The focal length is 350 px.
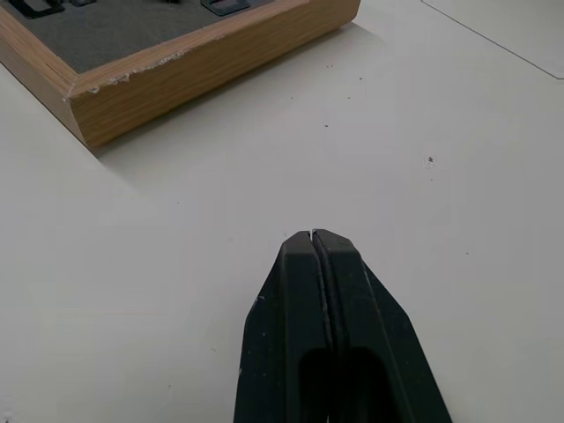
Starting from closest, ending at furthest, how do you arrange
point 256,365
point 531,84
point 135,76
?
point 256,365 → point 135,76 → point 531,84

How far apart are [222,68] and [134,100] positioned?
1.87 inches

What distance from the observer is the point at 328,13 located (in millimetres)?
207

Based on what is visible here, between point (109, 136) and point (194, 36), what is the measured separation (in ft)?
0.193

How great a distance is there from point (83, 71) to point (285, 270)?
132 mm

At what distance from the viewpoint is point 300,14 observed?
7.45 inches

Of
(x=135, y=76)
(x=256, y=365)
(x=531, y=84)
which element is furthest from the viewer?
(x=531, y=84)

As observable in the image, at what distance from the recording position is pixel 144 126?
0.523ft

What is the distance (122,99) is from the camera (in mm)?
140

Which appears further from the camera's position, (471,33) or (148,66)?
(471,33)

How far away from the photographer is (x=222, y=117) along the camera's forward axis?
17.0 cm

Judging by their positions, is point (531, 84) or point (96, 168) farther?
point (531, 84)

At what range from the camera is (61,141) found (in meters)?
0.148

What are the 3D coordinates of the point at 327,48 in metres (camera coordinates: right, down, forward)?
(0.031, -0.105, 0.221)

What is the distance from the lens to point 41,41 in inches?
6.19

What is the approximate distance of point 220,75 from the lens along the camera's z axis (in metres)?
0.170

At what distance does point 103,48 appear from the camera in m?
0.160

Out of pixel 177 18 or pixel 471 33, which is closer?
pixel 177 18

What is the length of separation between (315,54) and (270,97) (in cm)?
5.6

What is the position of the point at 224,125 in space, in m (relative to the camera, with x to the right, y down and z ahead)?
(-0.026, -0.041, 0.167)

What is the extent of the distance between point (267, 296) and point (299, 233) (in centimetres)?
2.8

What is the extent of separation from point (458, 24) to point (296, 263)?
0.298 m

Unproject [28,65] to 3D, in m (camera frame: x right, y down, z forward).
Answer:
(-0.103, -0.060, 0.141)
